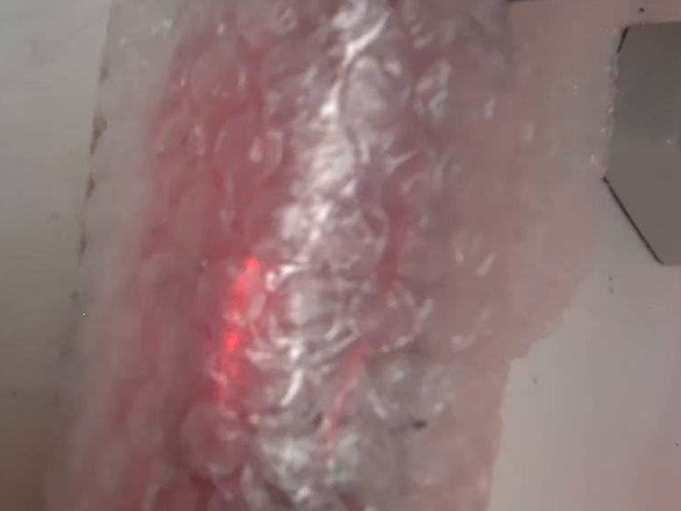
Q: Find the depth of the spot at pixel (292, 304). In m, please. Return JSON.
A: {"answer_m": 0.091}
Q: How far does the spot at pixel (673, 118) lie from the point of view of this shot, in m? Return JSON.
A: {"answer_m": 0.266}
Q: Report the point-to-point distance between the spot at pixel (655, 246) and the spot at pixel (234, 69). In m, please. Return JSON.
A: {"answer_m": 0.288}
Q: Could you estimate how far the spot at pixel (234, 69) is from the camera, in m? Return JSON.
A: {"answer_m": 0.094}
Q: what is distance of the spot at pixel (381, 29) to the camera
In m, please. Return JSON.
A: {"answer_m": 0.096}
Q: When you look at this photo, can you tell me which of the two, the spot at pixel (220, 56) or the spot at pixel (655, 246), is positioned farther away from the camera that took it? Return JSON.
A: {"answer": "spot at pixel (655, 246)"}
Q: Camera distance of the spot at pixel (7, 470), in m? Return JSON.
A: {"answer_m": 0.110}
